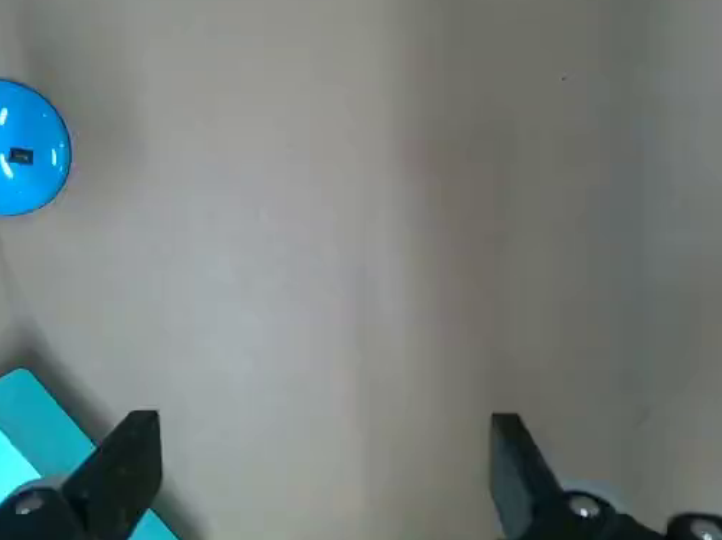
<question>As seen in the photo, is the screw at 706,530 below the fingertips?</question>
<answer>Yes.</answer>
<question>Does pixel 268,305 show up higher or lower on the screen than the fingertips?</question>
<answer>Pixel 268,305 is higher in the photo.</answer>
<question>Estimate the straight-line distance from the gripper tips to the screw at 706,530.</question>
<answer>About 3.7 inches straight-line.</answer>
